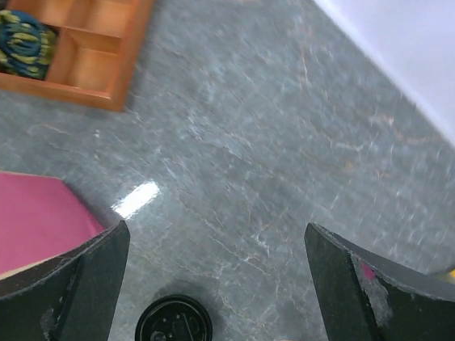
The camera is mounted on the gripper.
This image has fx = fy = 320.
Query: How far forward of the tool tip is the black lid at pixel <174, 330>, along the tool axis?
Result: about 37 mm
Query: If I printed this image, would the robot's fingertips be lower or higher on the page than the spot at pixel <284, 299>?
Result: higher
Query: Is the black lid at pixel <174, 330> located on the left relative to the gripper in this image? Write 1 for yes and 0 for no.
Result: 1
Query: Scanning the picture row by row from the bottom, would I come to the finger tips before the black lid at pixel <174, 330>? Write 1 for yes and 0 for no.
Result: 0
